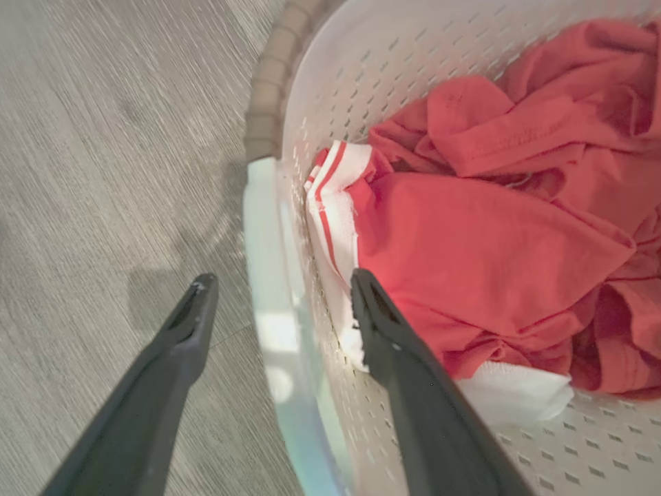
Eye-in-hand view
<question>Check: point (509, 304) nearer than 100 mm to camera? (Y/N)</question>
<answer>N.</answer>
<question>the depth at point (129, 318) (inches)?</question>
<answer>9.7 in.</answer>
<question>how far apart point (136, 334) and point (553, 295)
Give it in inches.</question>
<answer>10.8 in.</answer>
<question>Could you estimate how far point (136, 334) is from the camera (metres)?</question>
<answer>0.247 m.</answer>
